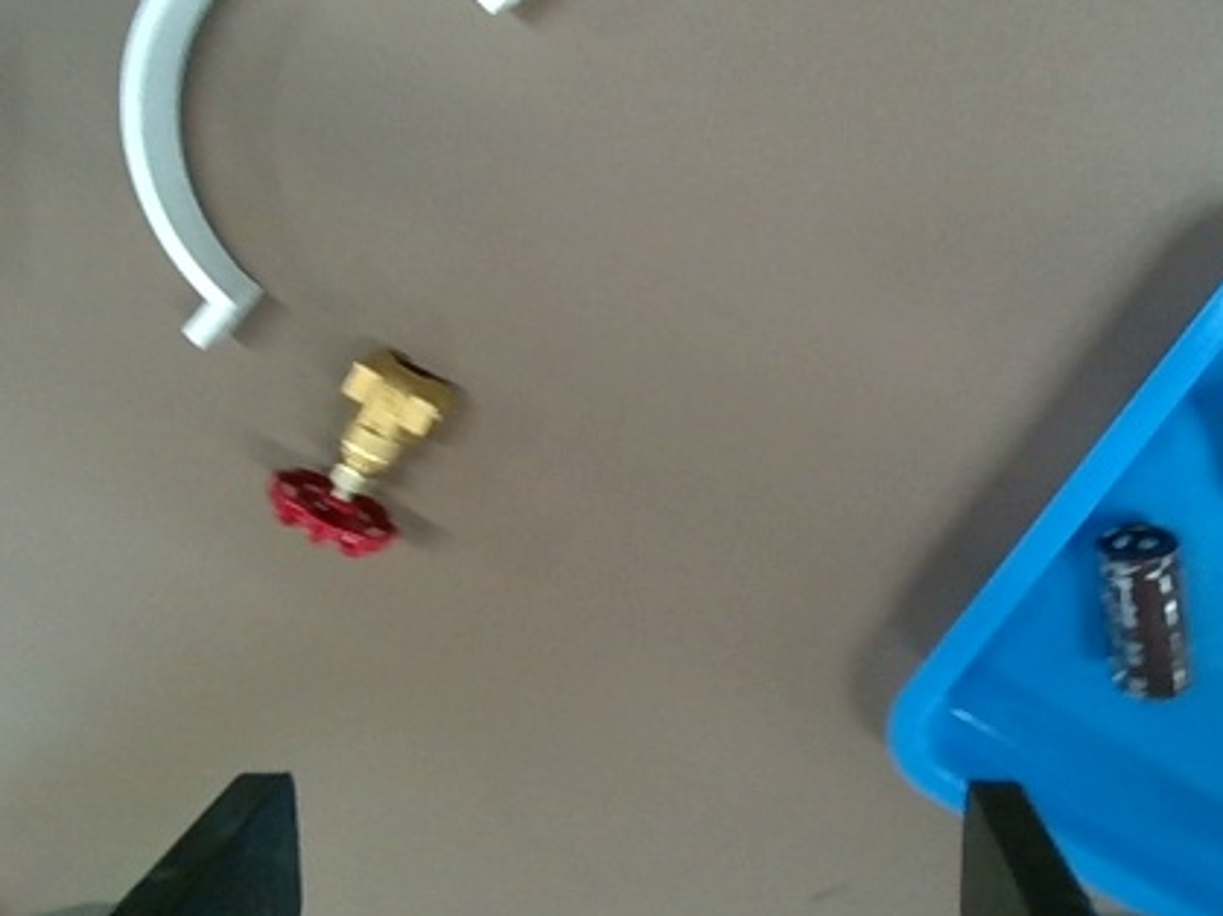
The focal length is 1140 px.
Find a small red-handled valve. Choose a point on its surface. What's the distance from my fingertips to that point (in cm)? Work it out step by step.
Where the fingertips would meet: pixel (630, 839), depth ≈ 16.4 cm
Small red-handled valve: pixel (357, 468), depth ≈ 43.4 cm
Ahead = object depth - fingertip depth = 43.4 - 16.4 = 27.0 cm
Right of the fingertips ≈ -12.2 cm
Down from the fingertips ≈ -4.1 cm
Distance = √(ahead² + right² + down²) = √(27.0² + (-12.2)² + (-4.1)²) = 29.9 cm
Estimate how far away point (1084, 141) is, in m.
0.389
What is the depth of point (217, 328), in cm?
42.7
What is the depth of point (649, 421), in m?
0.443
